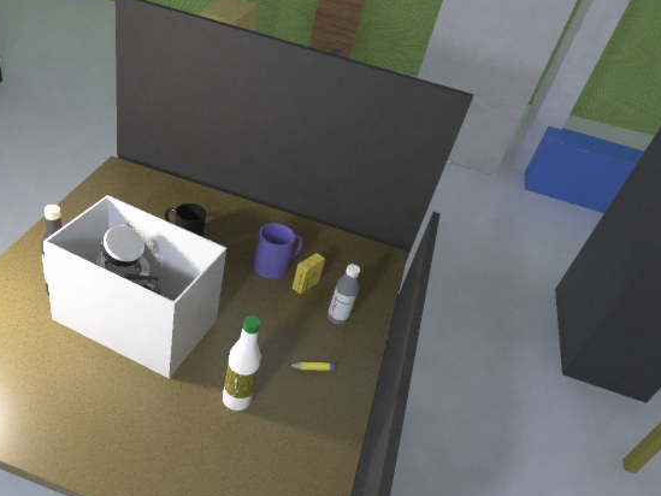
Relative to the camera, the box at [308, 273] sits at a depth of 1.47m.
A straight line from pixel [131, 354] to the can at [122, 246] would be 0.23m long.
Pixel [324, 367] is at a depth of 1.31m.
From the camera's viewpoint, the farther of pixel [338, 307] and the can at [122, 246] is pixel [338, 307].
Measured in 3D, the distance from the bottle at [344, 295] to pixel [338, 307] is 0.04m.
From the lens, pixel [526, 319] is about 2.68m away.
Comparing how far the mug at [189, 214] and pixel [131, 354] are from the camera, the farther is the mug at [189, 214].
